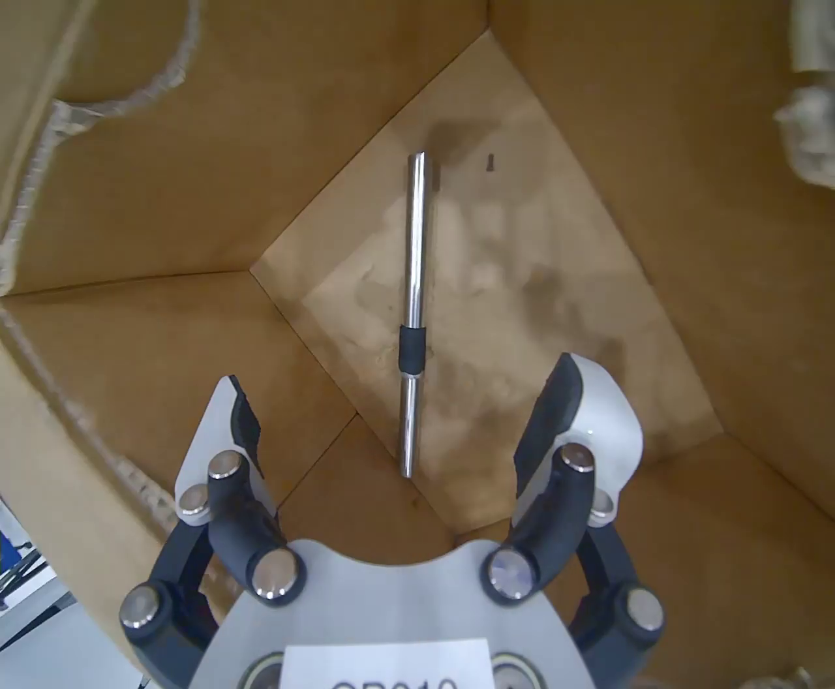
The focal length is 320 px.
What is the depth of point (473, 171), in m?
0.188
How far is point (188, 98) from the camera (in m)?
0.102
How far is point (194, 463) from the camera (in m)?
0.085
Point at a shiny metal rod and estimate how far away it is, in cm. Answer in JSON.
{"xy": [419, 194], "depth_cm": 18.7}
